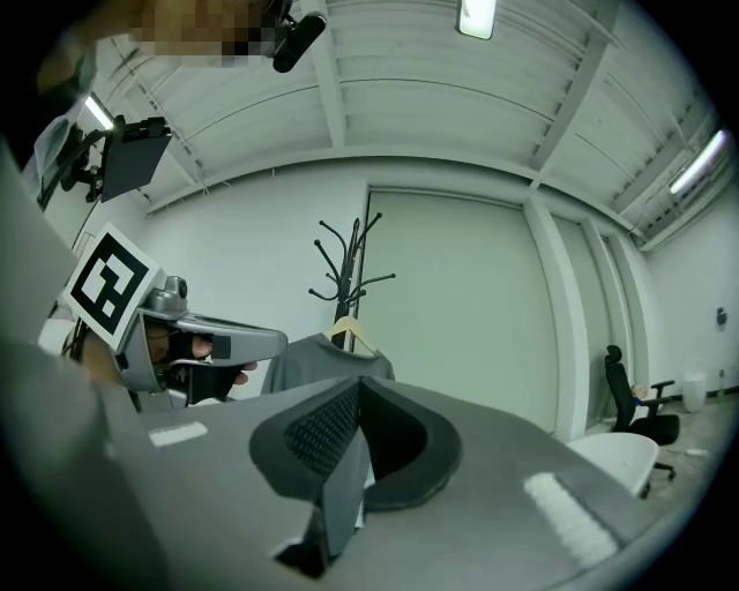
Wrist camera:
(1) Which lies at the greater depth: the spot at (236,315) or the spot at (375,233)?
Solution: the spot at (375,233)
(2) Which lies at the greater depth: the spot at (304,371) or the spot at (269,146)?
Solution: the spot at (269,146)
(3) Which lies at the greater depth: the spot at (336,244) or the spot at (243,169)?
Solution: the spot at (243,169)
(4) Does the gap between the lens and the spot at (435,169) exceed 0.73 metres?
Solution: yes
